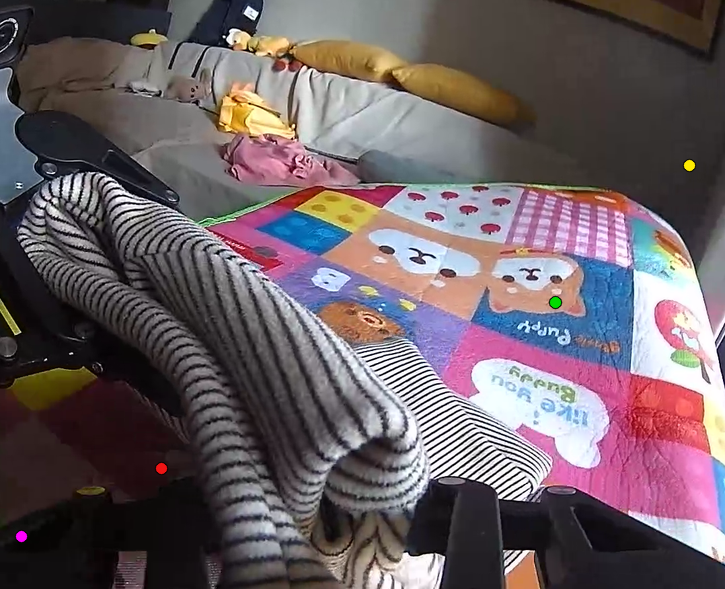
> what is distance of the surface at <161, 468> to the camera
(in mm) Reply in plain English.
From the lens, the surface at <161, 468> is about 260 mm away.
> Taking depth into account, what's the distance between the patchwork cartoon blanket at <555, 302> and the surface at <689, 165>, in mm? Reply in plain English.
The surface at <689, 165> lies at a distance from the patchwork cartoon blanket at <555, 302> of about 1124 mm.
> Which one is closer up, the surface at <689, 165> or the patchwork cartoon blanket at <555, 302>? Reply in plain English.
Weighing the surface at <689, 165> against the patchwork cartoon blanket at <555, 302> for camera distance, the nearer is the patchwork cartoon blanket at <555, 302>.
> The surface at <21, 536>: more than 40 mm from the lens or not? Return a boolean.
true
